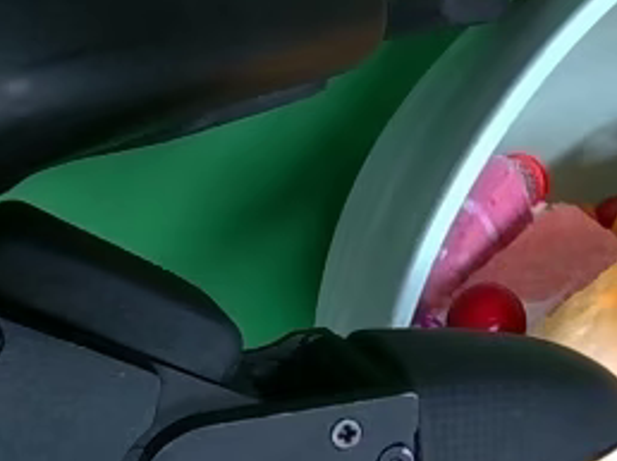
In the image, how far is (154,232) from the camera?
0.224 metres

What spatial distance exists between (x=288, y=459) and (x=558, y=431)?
0.136ft

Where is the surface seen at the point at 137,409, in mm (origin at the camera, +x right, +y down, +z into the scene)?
(-19, 20, 105)

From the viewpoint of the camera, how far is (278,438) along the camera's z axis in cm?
11.1

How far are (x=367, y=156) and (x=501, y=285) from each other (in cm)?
5.5

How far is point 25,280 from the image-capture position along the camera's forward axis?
0.107 m

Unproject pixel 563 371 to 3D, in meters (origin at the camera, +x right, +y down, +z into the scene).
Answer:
(0.036, 0.020, 0.130)

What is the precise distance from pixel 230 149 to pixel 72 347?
127 mm

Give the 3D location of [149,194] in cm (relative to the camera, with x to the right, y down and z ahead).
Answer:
(-3.6, -0.8, 22.2)

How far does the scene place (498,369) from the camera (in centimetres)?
12.5

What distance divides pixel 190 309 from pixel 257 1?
4.3 cm

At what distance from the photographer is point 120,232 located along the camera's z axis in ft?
0.729

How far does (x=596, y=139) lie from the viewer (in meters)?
0.227

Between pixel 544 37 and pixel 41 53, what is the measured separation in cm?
10.7

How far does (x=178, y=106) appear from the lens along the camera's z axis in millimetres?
84

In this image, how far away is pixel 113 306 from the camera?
0.111m

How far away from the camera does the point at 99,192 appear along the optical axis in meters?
0.219
